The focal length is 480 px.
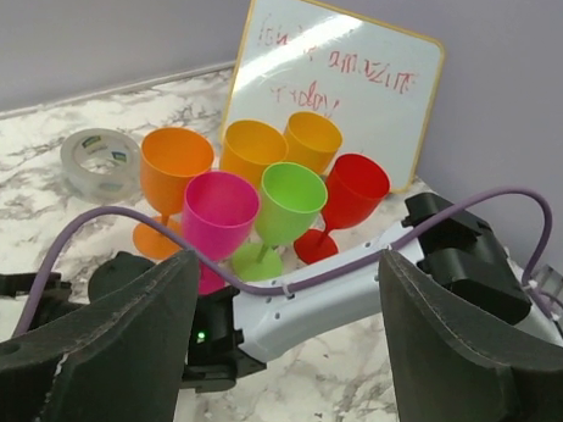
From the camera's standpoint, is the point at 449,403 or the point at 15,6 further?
the point at 15,6

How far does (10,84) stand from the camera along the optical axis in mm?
722

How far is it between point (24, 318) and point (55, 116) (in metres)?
0.50

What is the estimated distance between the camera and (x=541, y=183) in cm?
84.1

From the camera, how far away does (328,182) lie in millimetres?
643

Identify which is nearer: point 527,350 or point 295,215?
point 527,350

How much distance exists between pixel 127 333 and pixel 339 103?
0.77m

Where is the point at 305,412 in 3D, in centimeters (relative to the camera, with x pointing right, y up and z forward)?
(2.9, -24.2, 57.6)

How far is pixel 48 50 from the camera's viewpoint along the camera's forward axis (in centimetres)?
72.3

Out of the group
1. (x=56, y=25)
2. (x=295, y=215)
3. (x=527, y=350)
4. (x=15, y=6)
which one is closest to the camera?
(x=527, y=350)

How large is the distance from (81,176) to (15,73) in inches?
8.11

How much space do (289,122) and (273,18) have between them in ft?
0.76

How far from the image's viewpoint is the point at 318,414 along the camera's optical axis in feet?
1.90

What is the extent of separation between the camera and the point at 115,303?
102 millimetres

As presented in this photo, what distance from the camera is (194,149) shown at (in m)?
0.60

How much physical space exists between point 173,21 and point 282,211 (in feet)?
1.57

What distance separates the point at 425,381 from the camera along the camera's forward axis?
9.1cm

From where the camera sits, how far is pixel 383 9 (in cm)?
92.6

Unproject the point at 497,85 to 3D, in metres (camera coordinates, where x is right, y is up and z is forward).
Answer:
(0.390, 0.225, 0.829)

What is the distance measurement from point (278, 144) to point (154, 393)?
1.800ft

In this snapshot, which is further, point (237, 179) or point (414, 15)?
point (414, 15)

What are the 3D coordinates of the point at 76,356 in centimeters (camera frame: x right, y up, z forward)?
(-3.1, -2.2, 7.4)

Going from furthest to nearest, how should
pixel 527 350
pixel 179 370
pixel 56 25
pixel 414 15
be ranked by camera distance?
pixel 414 15 → pixel 56 25 → pixel 179 370 → pixel 527 350
